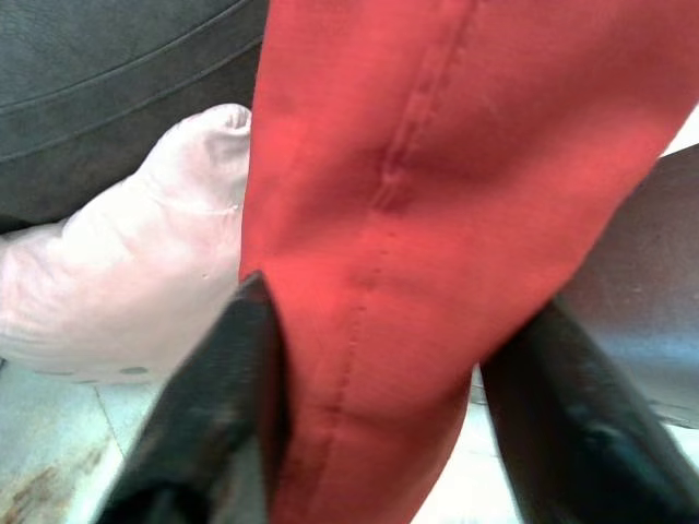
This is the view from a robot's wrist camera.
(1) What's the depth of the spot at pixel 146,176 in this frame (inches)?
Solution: Approximately 16.5 in.
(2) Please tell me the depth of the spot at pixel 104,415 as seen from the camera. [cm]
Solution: Estimated at 69.2 cm.
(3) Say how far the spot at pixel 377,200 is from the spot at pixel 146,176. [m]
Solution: approx 0.412 m
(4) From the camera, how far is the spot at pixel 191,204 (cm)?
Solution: I'd estimate 42.6 cm.
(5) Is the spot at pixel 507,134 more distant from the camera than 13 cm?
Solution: Nope
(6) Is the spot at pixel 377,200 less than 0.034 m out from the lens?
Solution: Nope
